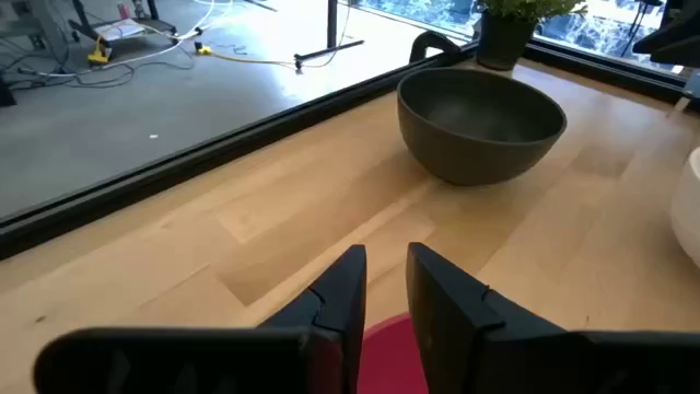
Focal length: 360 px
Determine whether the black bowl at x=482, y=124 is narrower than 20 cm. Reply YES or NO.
YES
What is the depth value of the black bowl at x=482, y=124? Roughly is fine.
about 39 cm
